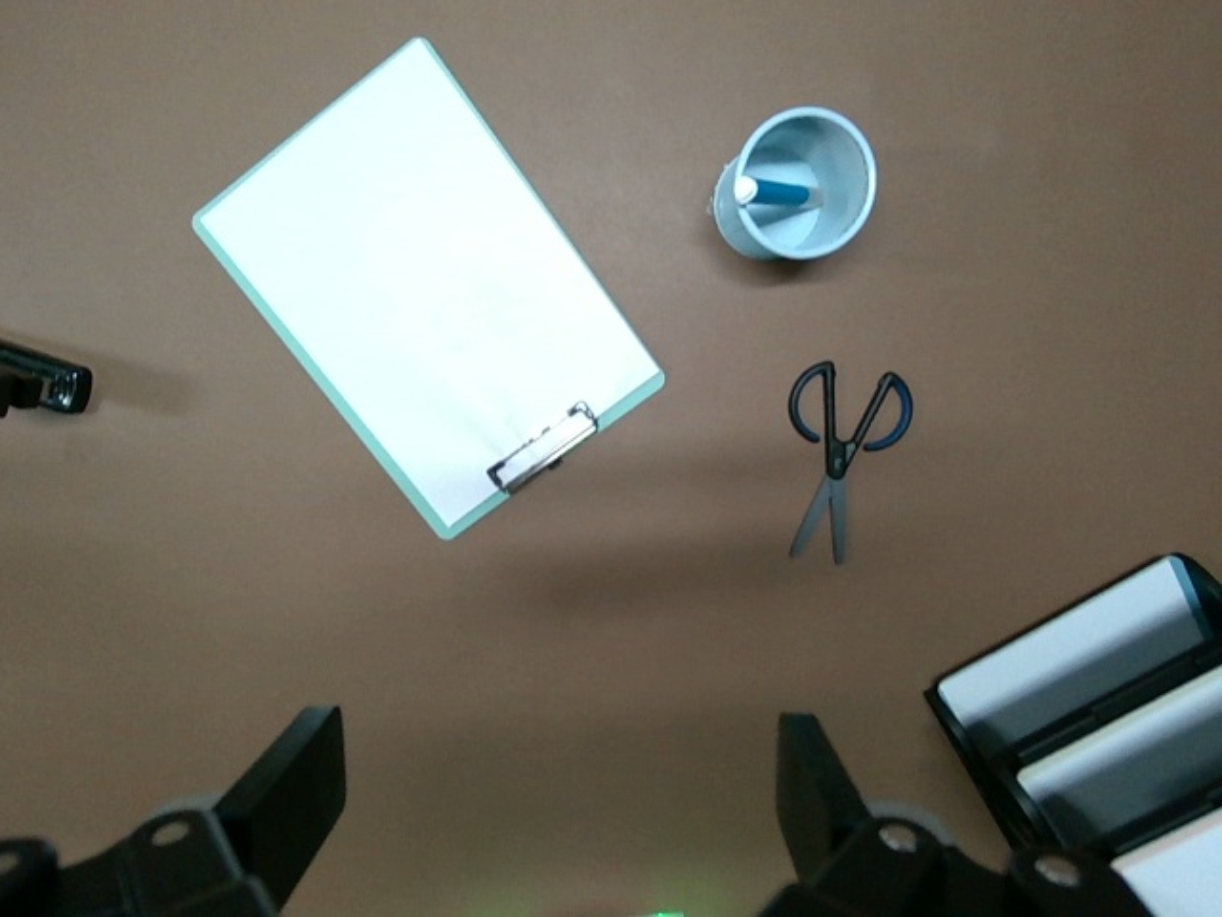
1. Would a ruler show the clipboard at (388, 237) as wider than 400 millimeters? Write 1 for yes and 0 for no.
0
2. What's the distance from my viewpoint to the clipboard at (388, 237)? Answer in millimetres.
roughly 553 millimeters
